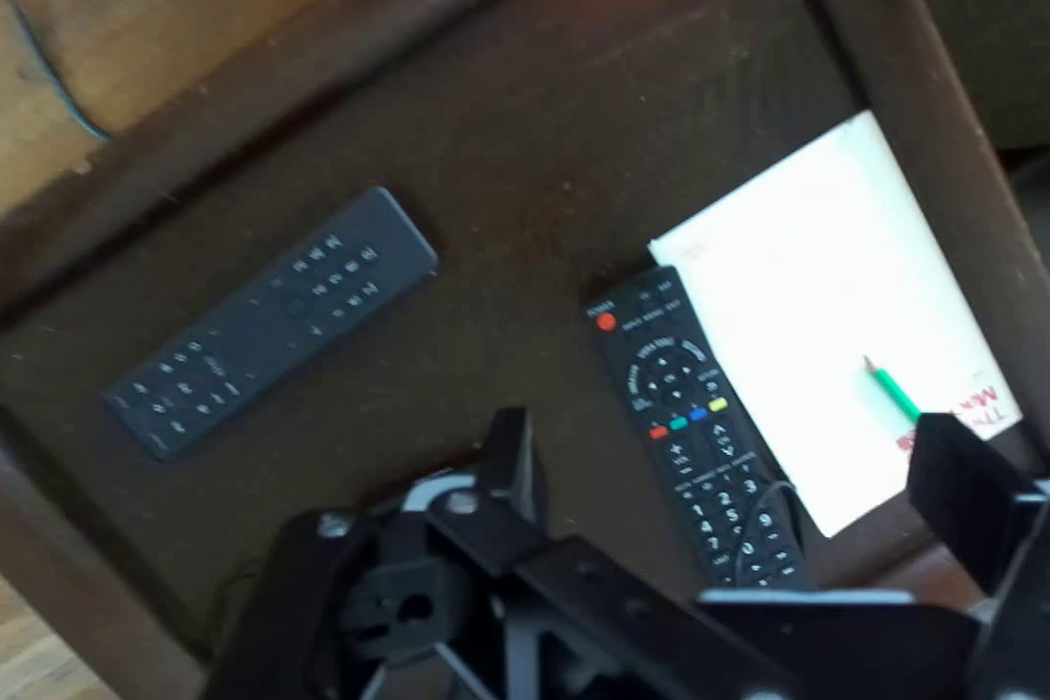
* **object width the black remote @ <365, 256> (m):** 0.045
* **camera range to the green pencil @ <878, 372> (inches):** 14.7
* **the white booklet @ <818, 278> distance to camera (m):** 0.366
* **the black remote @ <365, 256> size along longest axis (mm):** 174
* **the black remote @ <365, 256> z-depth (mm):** 332
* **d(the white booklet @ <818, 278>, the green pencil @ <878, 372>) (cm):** 6.0
